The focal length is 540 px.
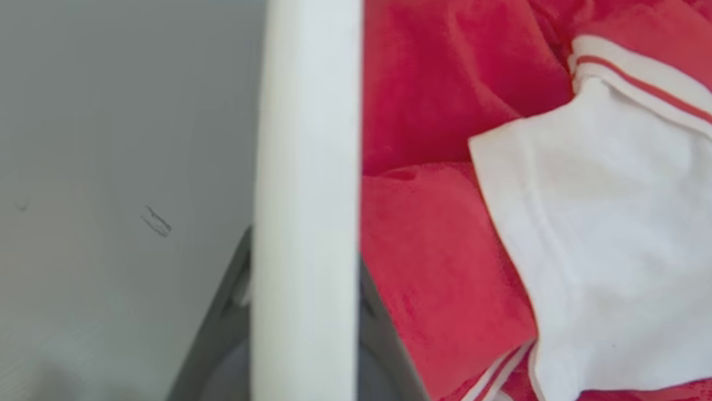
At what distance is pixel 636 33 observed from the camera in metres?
0.167

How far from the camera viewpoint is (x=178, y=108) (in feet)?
1.096

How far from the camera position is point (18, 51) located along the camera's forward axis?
29.1 cm

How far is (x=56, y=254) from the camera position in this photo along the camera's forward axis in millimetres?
323

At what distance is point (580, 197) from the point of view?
0.539 ft

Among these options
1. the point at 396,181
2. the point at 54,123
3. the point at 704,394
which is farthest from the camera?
the point at 54,123

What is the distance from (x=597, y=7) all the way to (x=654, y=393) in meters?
0.135

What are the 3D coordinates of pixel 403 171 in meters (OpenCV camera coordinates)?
(0.013, -0.009, 0.161)

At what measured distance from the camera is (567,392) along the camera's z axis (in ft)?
0.608

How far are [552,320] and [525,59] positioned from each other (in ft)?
0.255

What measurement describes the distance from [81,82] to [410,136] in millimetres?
237

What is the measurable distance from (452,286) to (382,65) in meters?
0.069

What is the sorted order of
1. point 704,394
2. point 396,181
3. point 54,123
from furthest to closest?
point 54,123 → point 704,394 → point 396,181

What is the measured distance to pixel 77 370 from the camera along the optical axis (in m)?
0.343

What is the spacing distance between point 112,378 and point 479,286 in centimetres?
29.8

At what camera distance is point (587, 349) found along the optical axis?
0.595 ft

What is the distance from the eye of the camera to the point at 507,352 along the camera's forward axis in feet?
0.551

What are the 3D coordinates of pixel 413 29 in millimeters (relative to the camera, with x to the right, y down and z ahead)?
(17, -51, 164)

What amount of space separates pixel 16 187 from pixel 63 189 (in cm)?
2.8

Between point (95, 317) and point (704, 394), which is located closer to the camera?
point (704, 394)

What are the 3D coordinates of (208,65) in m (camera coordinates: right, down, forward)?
(-0.093, -0.086, 0.332)

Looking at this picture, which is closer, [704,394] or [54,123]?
[704,394]

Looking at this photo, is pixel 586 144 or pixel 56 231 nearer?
pixel 586 144
